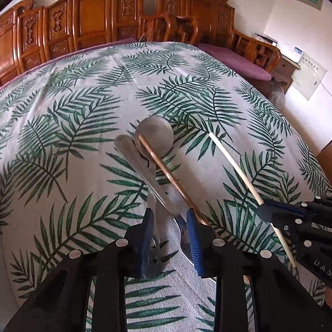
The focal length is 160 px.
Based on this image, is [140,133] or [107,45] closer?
[140,133]

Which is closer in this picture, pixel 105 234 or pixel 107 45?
pixel 105 234

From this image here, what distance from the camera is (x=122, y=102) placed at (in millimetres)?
216

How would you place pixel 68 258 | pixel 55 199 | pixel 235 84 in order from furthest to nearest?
pixel 235 84 > pixel 55 199 > pixel 68 258

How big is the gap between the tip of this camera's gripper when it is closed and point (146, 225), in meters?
0.04

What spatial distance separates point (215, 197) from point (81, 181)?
136mm

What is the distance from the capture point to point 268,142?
20.8 cm

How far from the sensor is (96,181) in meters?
0.14

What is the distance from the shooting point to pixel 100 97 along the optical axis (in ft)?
0.72

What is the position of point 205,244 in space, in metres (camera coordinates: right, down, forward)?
(0.021, 0.043, 0.076)

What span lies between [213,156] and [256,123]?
0.423 ft

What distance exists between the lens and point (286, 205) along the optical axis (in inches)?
4.76

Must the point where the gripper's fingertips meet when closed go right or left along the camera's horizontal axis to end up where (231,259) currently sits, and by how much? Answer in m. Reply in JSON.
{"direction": "right", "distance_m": 0.028}

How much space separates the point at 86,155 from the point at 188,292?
17.0cm

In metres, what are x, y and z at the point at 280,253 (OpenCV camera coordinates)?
(0.126, 0.095, 0.119)

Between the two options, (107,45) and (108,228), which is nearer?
(108,228)

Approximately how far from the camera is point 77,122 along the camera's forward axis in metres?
0.19

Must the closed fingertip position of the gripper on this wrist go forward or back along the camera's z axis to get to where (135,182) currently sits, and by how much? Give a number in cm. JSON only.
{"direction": "forward", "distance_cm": 2.1}

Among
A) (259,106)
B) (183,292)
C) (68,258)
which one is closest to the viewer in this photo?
(68,258)

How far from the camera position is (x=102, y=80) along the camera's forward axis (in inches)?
9.99

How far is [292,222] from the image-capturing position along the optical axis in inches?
3.90

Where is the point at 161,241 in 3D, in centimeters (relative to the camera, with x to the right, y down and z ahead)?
(-0.4, 6.4, 12.2)

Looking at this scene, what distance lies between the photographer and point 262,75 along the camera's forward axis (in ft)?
2.44

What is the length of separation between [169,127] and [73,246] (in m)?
0.16

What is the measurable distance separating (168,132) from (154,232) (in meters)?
0.10

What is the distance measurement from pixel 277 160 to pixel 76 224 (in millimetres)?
268

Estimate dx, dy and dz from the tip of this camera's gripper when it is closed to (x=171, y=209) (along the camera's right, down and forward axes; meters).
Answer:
(0.001, -0.002, 0.009)
